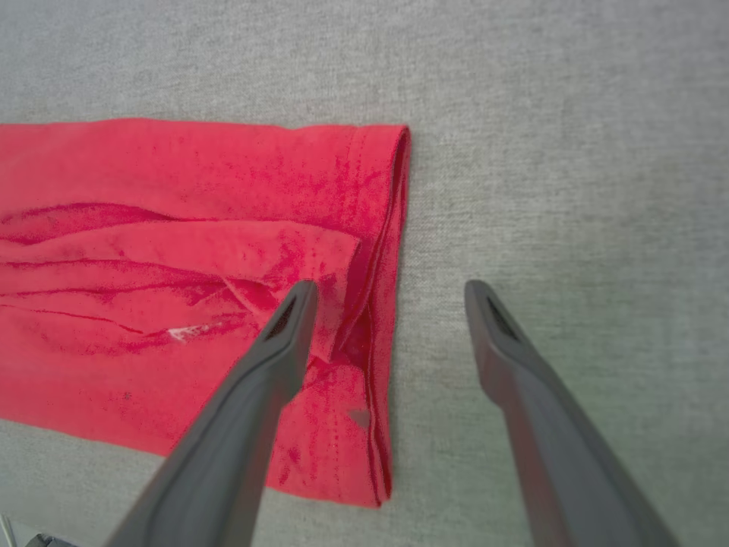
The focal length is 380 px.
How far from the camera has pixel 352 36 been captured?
0.484ft

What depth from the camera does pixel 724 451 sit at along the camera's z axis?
0.100 m

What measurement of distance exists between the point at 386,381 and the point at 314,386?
2.6 centimetres

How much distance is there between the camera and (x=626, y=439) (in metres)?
0.109

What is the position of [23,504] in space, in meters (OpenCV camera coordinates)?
(-0.189, 0.128, 0.204)

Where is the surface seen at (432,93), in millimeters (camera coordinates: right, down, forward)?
(25, -66, 134)

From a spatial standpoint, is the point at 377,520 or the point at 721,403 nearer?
the point at 721,403

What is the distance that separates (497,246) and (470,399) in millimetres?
52

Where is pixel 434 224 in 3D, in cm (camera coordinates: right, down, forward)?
(2.5, -1.8, 13.0)

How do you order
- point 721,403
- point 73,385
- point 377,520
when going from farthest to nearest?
point 73,385 > point 377,520 > point 721,403

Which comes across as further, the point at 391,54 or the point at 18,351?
the point at 18,351

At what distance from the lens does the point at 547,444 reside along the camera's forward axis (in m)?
0.063

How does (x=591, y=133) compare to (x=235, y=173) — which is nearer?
(x=591, y=133)

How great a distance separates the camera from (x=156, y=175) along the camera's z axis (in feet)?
0.532

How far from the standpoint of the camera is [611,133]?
11.5cm

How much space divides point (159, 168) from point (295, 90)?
6.7 centimetres

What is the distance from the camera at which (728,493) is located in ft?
0.326

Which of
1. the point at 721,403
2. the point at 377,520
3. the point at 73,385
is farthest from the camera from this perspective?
the point at 73,385

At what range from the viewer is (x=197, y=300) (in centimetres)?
15.4

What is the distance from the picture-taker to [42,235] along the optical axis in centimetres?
18.9

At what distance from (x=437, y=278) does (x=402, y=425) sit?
0.053 metres

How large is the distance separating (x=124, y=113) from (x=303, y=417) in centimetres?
16.8

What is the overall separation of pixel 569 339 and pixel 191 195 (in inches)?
6.04
